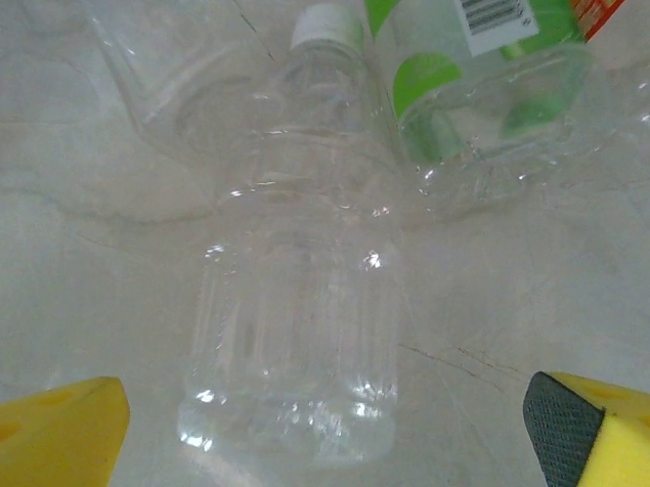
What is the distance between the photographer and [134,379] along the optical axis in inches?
7.76

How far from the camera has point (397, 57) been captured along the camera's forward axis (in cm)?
12.0

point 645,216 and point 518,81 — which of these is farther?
point 645,216

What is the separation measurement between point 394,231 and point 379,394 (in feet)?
0.215

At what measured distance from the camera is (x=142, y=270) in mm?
205

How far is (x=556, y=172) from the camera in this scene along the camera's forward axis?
150 mm

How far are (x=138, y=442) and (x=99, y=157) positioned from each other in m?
0.155

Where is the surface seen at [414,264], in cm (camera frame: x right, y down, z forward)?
(3.6, 0.8, 16.2)

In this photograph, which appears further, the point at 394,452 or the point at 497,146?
the point at 394,452

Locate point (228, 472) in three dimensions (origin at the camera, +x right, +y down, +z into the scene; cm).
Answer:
(-4.2, 10.0, 17.4)

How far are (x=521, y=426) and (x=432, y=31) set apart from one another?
134 mm

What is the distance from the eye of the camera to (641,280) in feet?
0.449

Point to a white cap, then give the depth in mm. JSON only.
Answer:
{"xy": [328, 26], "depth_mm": 153}

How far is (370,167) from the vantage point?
6.81 inches

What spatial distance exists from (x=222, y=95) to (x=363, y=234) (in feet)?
0.259

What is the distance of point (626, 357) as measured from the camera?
0.443ft

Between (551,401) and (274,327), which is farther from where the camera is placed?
(274,327)

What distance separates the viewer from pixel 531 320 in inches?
5.74
